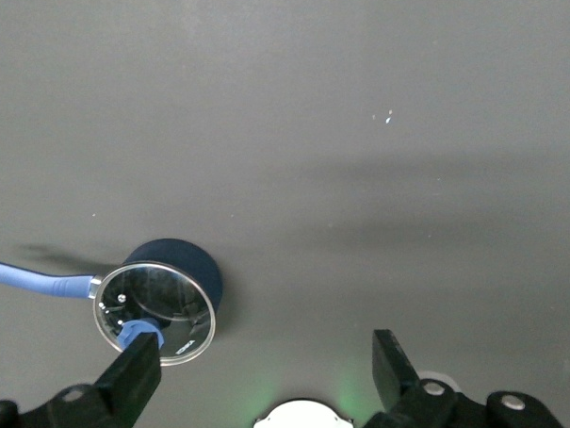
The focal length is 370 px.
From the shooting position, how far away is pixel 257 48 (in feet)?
1.481

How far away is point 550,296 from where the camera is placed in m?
0.556

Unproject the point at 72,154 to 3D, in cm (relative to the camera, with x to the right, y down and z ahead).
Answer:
(-30.0, -8.4, 51.6)

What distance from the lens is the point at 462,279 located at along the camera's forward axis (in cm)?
55.3

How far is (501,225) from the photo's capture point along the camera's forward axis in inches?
20.38

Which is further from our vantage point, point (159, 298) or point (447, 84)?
point (159, 298)

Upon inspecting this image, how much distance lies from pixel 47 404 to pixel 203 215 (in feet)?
1.444

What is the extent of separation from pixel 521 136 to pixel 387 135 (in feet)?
0.574

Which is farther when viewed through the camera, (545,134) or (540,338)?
(540,338)

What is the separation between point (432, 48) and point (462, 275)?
0.328 metres

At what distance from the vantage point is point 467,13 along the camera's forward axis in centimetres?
42.4

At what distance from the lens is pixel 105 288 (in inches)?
20.19

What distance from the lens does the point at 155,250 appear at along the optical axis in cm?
53.5

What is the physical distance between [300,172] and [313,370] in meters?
0.356

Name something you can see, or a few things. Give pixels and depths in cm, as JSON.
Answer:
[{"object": "dark blue pot", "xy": [180, 265], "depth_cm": 51.0}]

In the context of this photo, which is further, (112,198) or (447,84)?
(112,198)

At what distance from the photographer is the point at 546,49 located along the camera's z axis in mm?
433

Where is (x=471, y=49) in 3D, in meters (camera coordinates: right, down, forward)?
(0.227, -0.200, 0.438)
